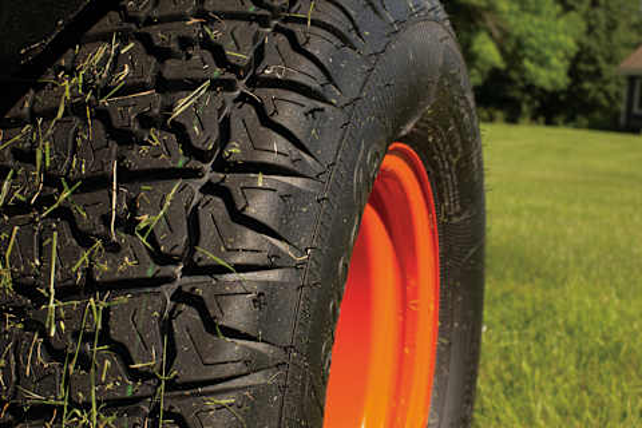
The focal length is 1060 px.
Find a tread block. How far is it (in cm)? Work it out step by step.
Pixel: (250, 302)
Edges: (185, 290), (293, 308)
Apparent size = √((293 − 185)² + (308 − 290)²) = 109 px
Physical size ≈ 6.0 cm
Distance from the camera = focal length × physical size ÷ apparent size = 1060 × 6.0 ÷ 109 = 58.3 cm
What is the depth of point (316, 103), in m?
0.623
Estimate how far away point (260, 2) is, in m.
0.641
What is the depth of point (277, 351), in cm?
58.8
